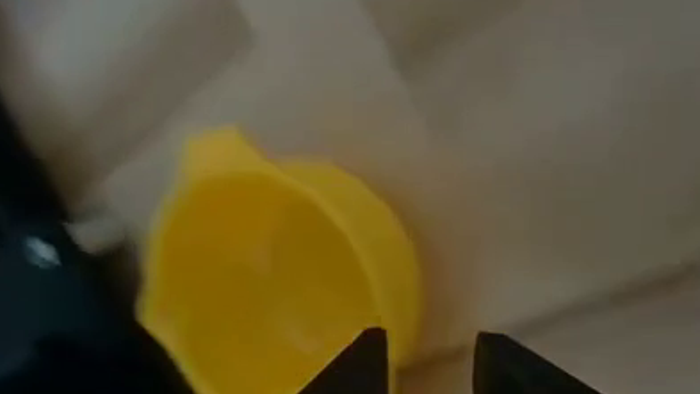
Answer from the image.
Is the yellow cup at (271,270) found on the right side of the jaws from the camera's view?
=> no
